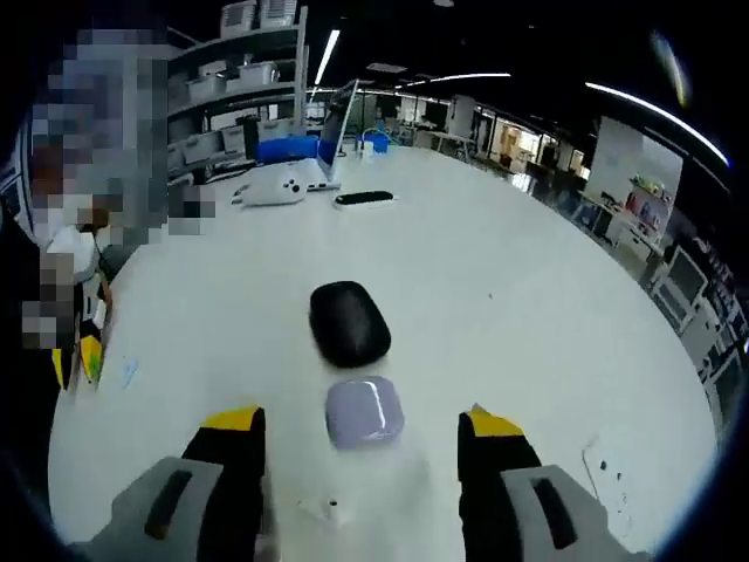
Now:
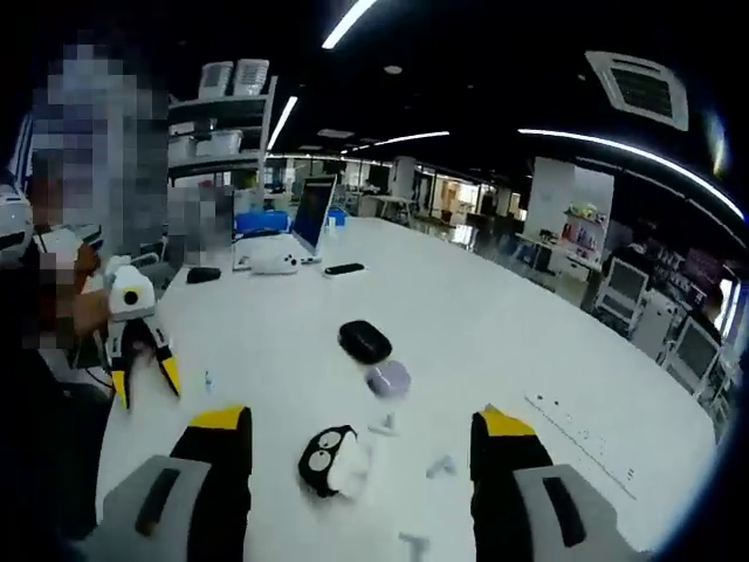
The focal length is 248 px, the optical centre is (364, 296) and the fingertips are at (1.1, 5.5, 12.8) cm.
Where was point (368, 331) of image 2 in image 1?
[351, 308]
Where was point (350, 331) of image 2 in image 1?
[322, 305]
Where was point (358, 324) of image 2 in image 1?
[341, 292]
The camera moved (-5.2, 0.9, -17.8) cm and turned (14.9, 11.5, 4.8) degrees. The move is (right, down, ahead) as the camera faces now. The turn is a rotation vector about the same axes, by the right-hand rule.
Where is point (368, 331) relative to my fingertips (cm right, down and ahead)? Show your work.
In image 1: (351, 308)
Lens distortion: small
Without the rotation = (351, 308) rotated by (-14.9, -11.5, -4.8) degrees = (302, 380)
Shift in x = 302 - 368 = -66 px
Pixels from centre = 302 - 364 = -62 px
Depth = (focal length · move right - pixels from centre · move ahead) / shift = (248 · (-5.2) - (-62) · (-17.8)) / (-66) = (-1289.6 - 1103.6) / (-66) = -2393.2 / (-66) = 36.3 cm
Right of the camera = (x - centre x) · depth / focal length = (368 - 364) · 36.3 / 248 = 0.6 cm
Down from the camera = (y - centre y) · depth / focal length = (331 - 296) · 36.3 / 248 = 5.1 cm
Offset = (right, down, depth) - fingertips = (0.6, 5.1, 36.3) - (1.1, 5.5, 12.8) = (-0.5, -0.4, 23.5) cm
Would closing now pinch that exact spot? no
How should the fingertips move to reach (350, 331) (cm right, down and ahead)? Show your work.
In image 1: (322, 305)
Lens distortion: small
Without the rotation = (322, 305) rotated by (-14.9, -11.5, -4.8) degrees = (268, 381)
Shift in x = 268 - 350 = -82 px
Pixels from centre = 268 - 364 = -96 px
Depth = (focal length · move right - pixels from centre · move ahead) / shift = (248 · (-5.2) - (-96) · (-17.8)) / (-82) = (-1289.6 - 1708.8) / (-82) = -2998.4 / (-82) = 36.6 cm
Right of the camera ≈ -2.2 cm
Down from the camera ≈ 5.3 cm
Offset = (right, down, depth) - fingertips = (-2.2, 5.3, 36.6) - (1.1, 5.5, 12.8) = (-3.3, -0.2, 23.8) cm
Would closing now pinch that exact spot? no
